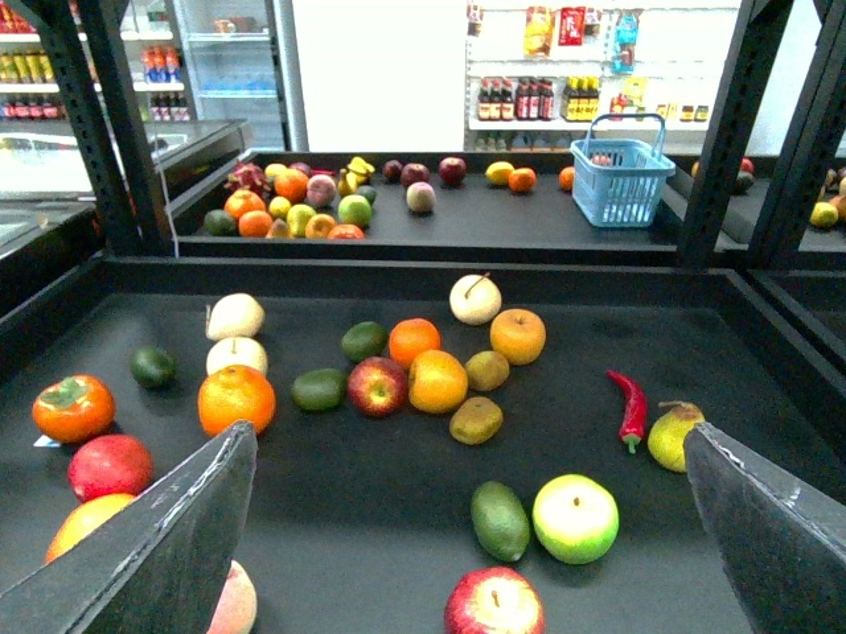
Suppose a leash fixed at the camera lets a toy go as far as the avocado at most. Could the toy get to the lemon?
Answer:
no
To push the pear toward the lemon, should I put my hand on the right or left side of the pear, as seen from the camera?
Answer:
right
If a sheet were pulled sideways across the picture so it covered the lemon before the pear, which side would it come from, left or right?
Answer:
left
Does the lemon fail to be farther from the lens than the avocado?
Answer:
no
Reading the image line by line, starting at the top like a page of text, which of the red chili at (628, 408) or the lemon comes earlier?
Answer:
the lemon
Which of the pear or the lemon has the larger y coordinate if y increases upward in the image?
Answer:
the lemon
